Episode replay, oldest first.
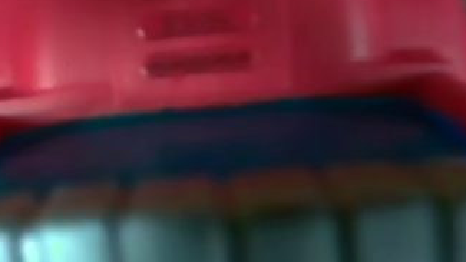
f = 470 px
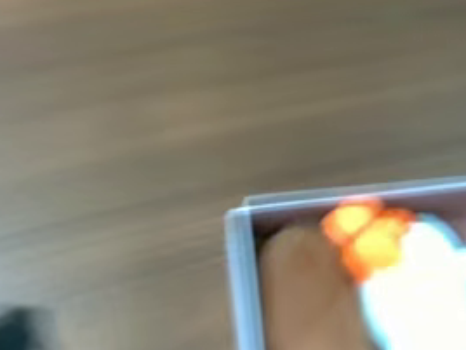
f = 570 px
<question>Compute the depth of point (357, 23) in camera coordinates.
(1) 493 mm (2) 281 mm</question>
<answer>1</answer>
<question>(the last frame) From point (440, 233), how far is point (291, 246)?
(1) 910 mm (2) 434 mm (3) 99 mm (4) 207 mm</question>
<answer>3</answer>
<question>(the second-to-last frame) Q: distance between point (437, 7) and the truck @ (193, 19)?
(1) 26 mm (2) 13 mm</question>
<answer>1</answer>
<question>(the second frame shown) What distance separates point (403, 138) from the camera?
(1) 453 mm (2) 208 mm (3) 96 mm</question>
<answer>1</answer>
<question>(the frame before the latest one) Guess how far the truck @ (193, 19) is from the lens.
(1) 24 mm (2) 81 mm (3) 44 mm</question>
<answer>3</answer>
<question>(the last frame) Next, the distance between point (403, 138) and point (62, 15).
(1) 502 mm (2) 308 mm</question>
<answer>2</answer>
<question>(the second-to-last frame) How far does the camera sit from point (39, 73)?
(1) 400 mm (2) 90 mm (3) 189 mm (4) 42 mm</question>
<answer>4</answer>
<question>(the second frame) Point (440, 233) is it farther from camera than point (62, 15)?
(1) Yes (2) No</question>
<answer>2</answer>
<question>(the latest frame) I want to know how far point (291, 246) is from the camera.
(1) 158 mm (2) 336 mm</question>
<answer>2</answer>
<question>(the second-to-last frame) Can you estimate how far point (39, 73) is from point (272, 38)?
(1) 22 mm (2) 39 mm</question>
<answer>1</answer>
